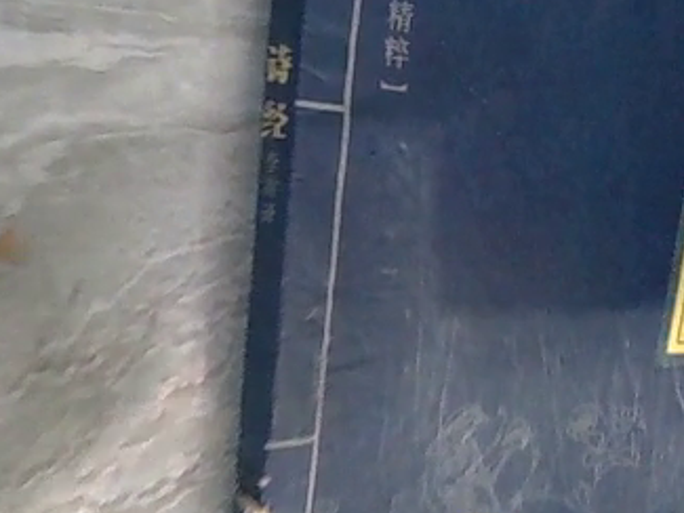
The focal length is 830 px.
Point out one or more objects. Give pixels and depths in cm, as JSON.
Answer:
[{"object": "navy book", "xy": [533, 280], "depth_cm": 14.5}]

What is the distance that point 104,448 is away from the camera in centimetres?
11.7

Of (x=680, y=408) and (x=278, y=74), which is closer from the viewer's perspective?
(x=278, y=74)

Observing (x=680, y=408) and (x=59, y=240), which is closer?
(x=59, y=240)

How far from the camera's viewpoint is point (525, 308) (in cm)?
14.5

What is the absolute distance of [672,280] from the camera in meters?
0.161

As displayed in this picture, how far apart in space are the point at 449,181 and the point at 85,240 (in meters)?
0.057

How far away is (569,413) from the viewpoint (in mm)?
155

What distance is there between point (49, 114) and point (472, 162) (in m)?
0.066

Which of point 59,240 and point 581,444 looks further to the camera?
point 581,444

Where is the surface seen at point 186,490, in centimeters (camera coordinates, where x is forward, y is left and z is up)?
(12.5, 2.4, -3.6)

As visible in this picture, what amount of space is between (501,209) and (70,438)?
77 mm

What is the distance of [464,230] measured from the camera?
135mm

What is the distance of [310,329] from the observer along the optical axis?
0.405 ft

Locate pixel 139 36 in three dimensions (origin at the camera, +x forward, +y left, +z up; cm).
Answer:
(11.0, 2.7, 3.0)

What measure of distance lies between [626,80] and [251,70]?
68mm

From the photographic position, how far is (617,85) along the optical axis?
146 millimetres

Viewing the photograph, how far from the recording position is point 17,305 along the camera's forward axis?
10.6 centimetres
